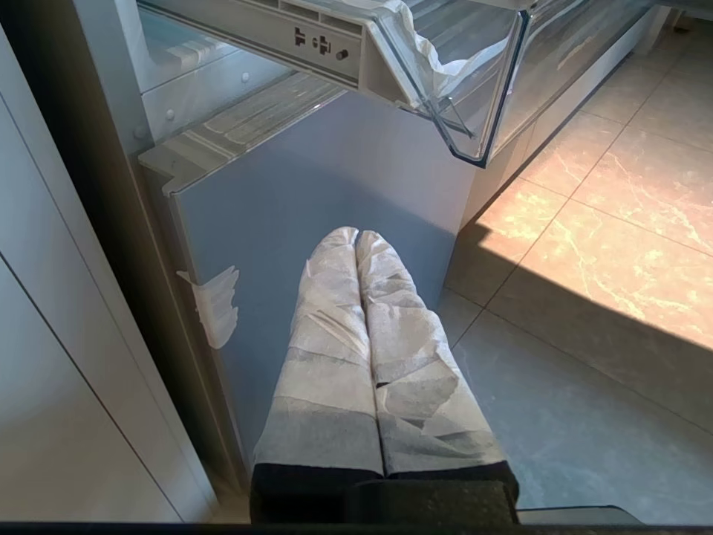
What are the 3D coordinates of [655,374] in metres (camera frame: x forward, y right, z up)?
(1.196, 0.692, -0.250)

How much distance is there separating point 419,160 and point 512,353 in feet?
2.335

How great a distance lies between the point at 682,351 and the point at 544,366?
0.352 metres

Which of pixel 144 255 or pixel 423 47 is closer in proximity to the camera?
pixel 423 47

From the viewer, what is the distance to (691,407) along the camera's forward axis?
1142 mm

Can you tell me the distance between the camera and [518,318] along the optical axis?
1279 millimetres

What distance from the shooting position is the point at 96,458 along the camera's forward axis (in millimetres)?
501

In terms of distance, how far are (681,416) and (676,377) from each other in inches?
4.09

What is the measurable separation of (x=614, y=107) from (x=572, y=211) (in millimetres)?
732

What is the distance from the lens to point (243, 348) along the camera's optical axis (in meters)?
0.497

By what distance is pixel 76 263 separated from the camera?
365mm

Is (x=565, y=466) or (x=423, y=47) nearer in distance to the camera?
(x=423, y=47)

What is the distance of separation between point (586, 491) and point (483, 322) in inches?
16.75

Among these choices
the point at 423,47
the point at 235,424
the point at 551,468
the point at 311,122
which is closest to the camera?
the point at 423,47

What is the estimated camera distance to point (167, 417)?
58.6 centimetres

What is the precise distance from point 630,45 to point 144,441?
8.246 ft

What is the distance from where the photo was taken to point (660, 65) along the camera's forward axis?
2.314 metres

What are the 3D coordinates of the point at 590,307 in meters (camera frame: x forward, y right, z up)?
(1.320, 0.600, -0.106)

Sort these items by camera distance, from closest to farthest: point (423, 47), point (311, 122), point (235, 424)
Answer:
1. point (423, 47)
2. point (311, 122)
3. point (235, 424)

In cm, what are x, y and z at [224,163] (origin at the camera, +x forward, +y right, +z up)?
(34.5, -9.6, 7.5)

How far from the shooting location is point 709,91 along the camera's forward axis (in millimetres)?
2168

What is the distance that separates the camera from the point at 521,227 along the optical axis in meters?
1.518

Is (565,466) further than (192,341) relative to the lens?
Yes
